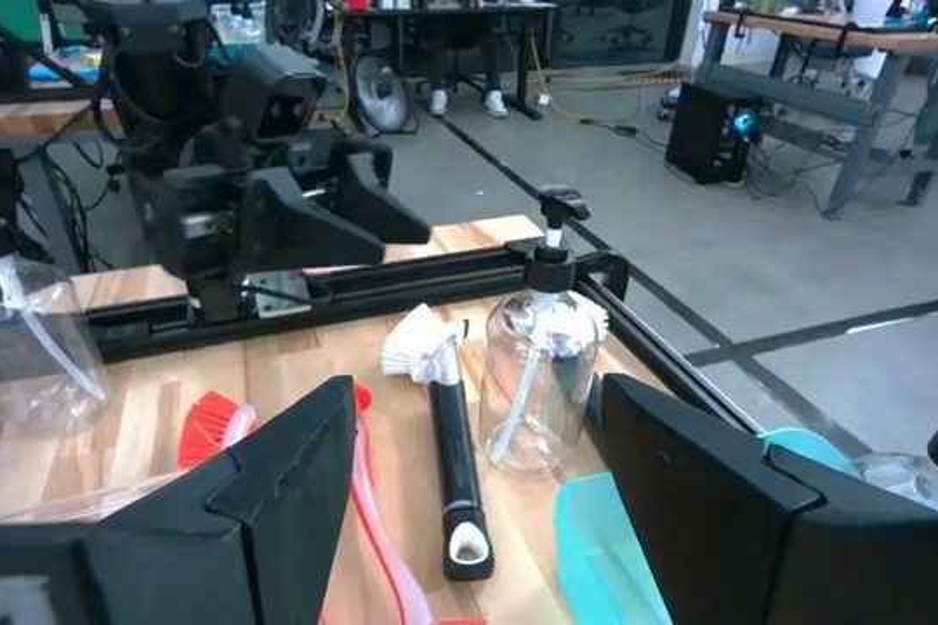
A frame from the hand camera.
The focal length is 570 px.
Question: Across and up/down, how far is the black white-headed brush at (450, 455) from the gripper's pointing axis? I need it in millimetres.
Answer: left 3 and down 178

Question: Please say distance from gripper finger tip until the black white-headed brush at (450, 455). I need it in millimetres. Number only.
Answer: 295

